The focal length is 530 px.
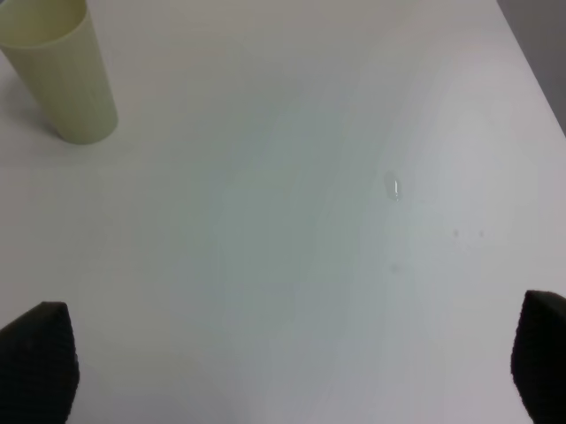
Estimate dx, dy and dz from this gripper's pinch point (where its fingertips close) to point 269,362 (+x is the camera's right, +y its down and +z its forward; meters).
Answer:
(-0.013, 0.076, 0.268)

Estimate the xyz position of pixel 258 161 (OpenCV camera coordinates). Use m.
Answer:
(-0.022, -0.052, 0.511)

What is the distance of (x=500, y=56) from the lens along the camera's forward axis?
609mm

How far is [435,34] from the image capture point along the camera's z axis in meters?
0.636

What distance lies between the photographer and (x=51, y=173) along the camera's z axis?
1.641 ft

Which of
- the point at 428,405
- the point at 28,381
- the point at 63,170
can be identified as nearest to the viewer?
the point at 28,381

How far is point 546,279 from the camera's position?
43.0 centimetres

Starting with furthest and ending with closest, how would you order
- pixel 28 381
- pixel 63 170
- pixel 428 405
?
pixel 63 170
pixel 428 405
pixel 28 381

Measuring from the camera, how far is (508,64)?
60.1 cm

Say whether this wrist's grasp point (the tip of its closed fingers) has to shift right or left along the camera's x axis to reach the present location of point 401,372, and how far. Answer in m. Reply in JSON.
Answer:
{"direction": "right", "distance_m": 0.081}

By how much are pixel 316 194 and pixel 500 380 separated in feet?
0.693

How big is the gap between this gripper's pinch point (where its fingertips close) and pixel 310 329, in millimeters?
290

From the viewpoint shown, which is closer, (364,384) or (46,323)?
(46,323)

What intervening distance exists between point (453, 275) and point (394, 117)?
19.0 cm

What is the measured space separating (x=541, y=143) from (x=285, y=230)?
0.888 feet

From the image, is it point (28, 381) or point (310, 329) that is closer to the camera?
point (28, 381)

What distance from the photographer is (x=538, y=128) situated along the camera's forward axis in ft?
1.760

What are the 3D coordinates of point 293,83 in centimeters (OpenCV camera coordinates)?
(1.3, -14.4, 58.3)

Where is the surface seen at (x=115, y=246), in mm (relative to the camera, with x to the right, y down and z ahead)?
(-140, 26, 451)

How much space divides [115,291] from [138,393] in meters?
0.087

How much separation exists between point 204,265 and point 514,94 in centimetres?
37.6

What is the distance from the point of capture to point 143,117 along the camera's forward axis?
0.548 m

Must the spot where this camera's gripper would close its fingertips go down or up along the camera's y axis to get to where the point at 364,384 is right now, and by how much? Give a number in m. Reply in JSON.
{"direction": "down", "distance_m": 0.089}

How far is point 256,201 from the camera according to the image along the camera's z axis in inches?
18.91

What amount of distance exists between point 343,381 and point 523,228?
212 millimetres

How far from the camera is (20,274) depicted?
434mm
